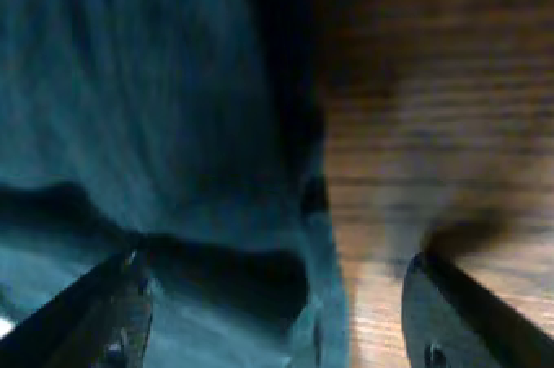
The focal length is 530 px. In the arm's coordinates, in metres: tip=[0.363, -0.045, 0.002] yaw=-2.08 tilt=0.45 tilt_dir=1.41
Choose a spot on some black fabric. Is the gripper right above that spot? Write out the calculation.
Black fabric: at (39, 113)
Going straight down, the gripper lands at: (293, 311)
Offset right in the image ≈ -0.050 m
Offset up in the image ≈ 0.034 m
Image right, in the arm's axes = (cos(yaw), sin(yaw)) = (cos(-2.08), sin(-2.08)) = (-0.487, -0.873)
Image up, in the arm's axes = (-sin(yaw), cos(yaw)) = (0.873, -0.487)
Move = offset right × image right + offset up × image up = -0.050 × (-0.487, -0.873) + 0.034 × (0.873, -0.487) = (0.054, 0.027) m
Goal = tip + move = (0.363, -0.045) + (0.054, 0.027) = (0.417, -0.018) m
Length of the move = √(0.054² + 0.027²) = 0.060 m
Lined up (within 0.02 m)? 0.060 ≥ 0.02, so no
